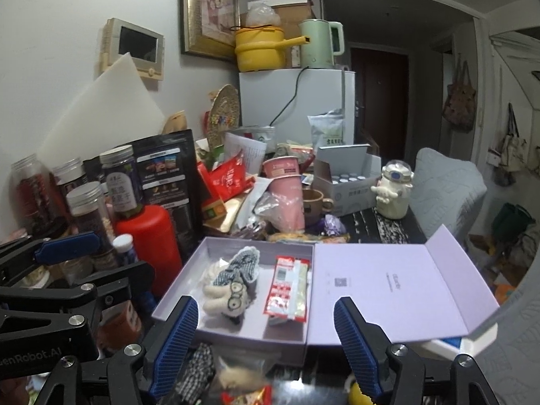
If I'm looking through this camera, how far away is the small snack packet located at column 254, row 404 (mm)? Leave out the unit.
226
What width must the gripper clear to close on the red-and-white packet located at column 287, row 293 (mm)? Leave out the unit.
53
distance from camera to the red-and-white packet located at column 287, row 293 (mm)? Leave out the unit.
347
